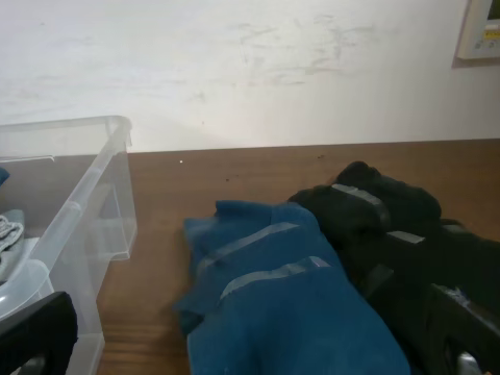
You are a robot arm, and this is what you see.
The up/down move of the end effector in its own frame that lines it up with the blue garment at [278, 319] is 8.3 cm down.
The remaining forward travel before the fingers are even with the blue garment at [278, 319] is 7.7 cm.
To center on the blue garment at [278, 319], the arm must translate right.
